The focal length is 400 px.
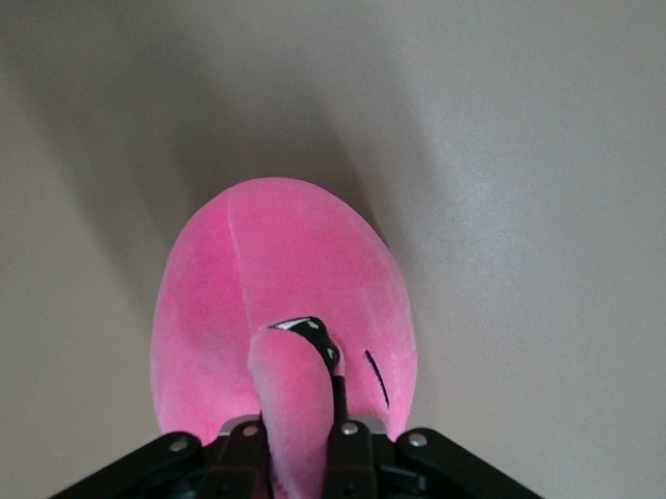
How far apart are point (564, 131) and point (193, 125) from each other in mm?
247

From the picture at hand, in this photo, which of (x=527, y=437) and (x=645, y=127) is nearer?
(x=645, y=127)

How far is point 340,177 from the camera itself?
27.6cm

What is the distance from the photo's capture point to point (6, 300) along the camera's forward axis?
1.121ft

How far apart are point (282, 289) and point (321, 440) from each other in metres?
0.072

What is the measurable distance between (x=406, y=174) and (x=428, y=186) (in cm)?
1.7

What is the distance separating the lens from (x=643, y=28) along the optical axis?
0.230 metres

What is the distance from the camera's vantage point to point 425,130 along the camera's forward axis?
26.0 centimetres

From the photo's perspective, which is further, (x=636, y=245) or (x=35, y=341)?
(x=35, y=341)

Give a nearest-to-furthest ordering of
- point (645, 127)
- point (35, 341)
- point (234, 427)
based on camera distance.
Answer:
point (234, 427) < point (645, 127) < point (35, 341)

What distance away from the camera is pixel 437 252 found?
27.4 cm

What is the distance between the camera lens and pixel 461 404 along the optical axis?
11.53 inches

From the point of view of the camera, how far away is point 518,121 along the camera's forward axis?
0.250m

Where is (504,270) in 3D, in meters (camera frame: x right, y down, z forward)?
(0.113, 0.013, 0.269)

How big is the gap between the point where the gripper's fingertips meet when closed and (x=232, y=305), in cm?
5.1

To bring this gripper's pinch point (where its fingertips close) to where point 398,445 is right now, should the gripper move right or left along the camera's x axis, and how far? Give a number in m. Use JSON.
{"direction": "right", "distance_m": 0.028}

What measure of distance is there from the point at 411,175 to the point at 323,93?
8.0 centimetres

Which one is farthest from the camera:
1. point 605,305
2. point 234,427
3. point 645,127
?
point 605,305

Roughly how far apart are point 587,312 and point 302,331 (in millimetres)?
218

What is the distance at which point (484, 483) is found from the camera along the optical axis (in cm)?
9.2

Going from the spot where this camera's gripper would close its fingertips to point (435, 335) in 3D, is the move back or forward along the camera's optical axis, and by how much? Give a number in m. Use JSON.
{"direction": "forward", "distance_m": 0.122}

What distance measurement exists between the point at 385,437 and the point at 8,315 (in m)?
0.371

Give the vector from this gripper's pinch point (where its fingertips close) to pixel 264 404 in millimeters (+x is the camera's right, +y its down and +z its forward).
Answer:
(-10, -14, -44)

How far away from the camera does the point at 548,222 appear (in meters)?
0.259

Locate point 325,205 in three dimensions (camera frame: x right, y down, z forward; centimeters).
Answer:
(-0.5, -2.1, 18.8)

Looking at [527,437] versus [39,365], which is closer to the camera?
[527,437]

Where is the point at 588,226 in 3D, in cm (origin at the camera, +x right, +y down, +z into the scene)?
(16.2, -1.6, 25.6)
